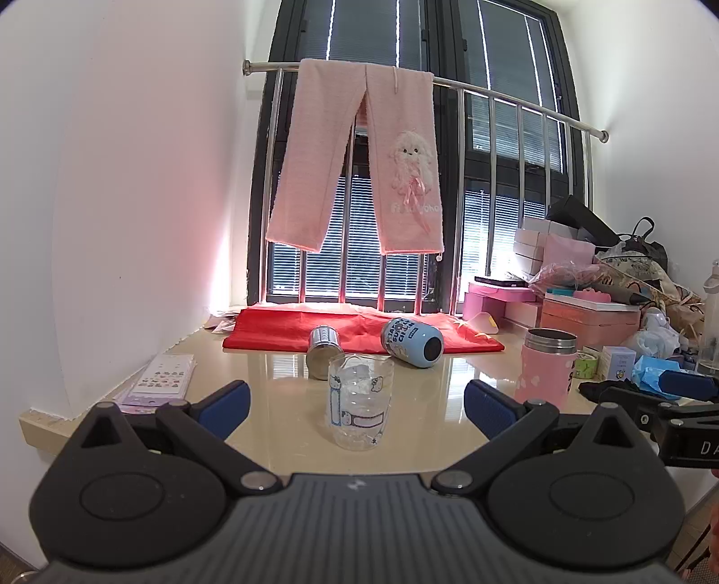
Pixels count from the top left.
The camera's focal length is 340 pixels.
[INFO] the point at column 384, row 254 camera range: 105.1 cm
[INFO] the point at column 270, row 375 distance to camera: 55.1 cm
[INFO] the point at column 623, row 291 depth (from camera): 64.9 cm
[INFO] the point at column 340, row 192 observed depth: 107.5 cm
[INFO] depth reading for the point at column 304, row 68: 93.5 cm
